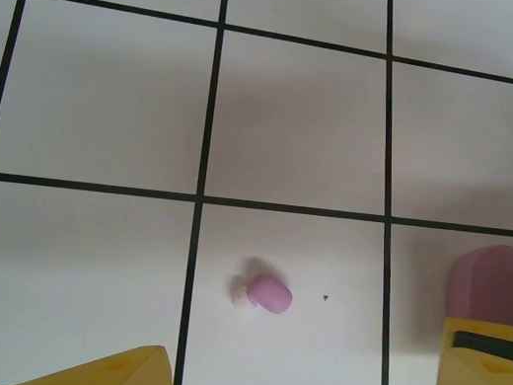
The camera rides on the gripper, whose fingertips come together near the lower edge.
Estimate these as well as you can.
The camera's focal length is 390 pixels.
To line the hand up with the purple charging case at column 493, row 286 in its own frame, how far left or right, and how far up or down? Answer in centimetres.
Right by 9.4 centimetres / down by 4.0 centimetres
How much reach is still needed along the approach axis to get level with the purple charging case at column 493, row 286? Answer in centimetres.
About 8.9 centimetres
